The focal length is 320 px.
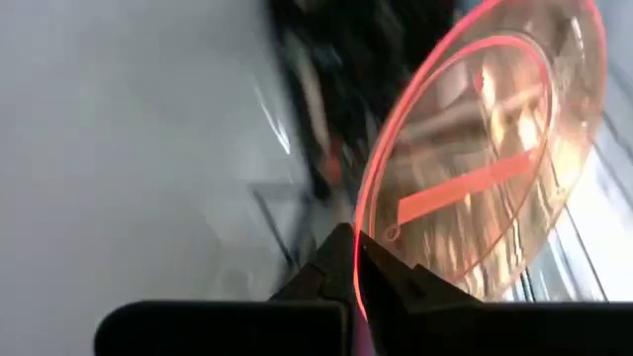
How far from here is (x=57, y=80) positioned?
0.201 m

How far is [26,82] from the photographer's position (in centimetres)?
18.4

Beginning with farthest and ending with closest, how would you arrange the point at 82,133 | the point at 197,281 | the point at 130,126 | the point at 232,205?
the point at 232,205 > the point at 197,281 > the point at 130,126 > the point at 82,133

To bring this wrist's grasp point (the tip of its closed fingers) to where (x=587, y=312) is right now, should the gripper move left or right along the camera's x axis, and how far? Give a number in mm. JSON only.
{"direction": "right", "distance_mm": 18}

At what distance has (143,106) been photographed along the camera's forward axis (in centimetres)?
26.9

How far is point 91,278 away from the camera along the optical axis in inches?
9.01

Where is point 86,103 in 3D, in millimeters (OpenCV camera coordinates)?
(-162, -52, 220)

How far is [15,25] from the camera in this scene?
0.178 metres

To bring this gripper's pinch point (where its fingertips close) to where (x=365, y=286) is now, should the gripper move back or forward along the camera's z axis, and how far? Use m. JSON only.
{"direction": "back", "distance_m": 0.023}

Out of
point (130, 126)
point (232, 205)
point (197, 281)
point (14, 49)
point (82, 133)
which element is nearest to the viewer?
point (14, 49)

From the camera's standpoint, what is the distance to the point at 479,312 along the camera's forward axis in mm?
34

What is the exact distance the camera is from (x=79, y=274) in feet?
0.724

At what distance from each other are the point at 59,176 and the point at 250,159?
0.270 meters

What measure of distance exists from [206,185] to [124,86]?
5.55 inches

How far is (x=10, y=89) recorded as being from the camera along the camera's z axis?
0.581ft

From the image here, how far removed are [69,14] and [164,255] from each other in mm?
206

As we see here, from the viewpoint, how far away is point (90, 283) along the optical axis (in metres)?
0.228

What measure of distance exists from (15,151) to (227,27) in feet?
0.904

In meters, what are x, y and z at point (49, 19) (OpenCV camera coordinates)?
(-0.166, -0.098, 0.195)

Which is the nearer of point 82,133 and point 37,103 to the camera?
point 37,103

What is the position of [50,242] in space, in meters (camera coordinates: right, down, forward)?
(-0.172, 0.042, 0.201)

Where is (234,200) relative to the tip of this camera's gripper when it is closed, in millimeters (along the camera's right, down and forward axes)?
(-123, 11, 317)

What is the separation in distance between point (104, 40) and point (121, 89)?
0.036 metres

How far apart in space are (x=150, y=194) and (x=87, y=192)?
5.9 centimetres

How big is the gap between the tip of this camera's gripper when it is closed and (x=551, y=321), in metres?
0.077

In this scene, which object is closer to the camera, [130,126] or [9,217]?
[9,217]
